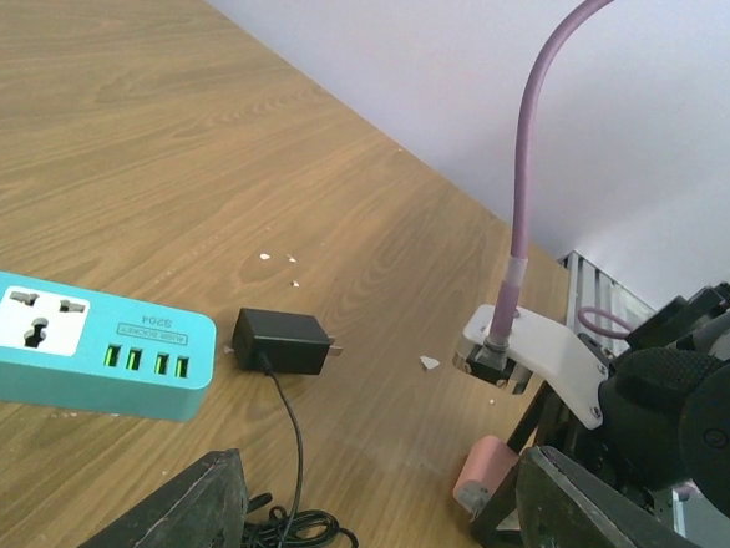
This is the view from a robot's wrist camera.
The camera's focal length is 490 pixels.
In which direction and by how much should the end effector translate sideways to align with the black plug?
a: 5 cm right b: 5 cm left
b
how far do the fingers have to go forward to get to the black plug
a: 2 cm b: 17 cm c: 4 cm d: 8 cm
b
